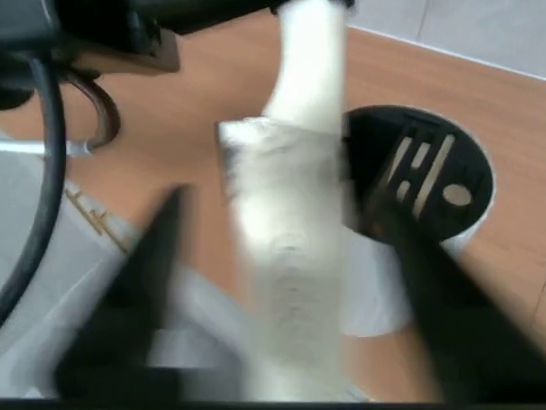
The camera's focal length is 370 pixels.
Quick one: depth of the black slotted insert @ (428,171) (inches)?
11.9 in
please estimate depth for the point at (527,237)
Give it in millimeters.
445 mm
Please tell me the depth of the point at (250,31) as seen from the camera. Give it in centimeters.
81.8 cm
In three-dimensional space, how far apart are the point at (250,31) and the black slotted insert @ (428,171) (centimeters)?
65.1 cm
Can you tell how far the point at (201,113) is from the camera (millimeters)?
651 mm
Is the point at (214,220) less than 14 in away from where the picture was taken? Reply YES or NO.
NO
